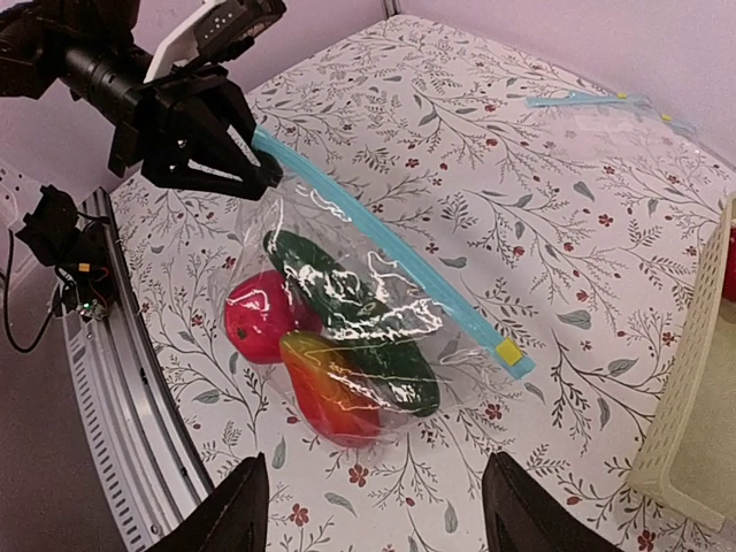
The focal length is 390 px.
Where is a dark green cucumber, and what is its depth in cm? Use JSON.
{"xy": [363, 327], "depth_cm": 24.7}
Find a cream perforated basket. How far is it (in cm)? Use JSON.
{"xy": [685, 460], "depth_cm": 22.7}
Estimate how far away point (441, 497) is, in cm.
27.1
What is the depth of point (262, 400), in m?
0.34
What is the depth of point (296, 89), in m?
0.62
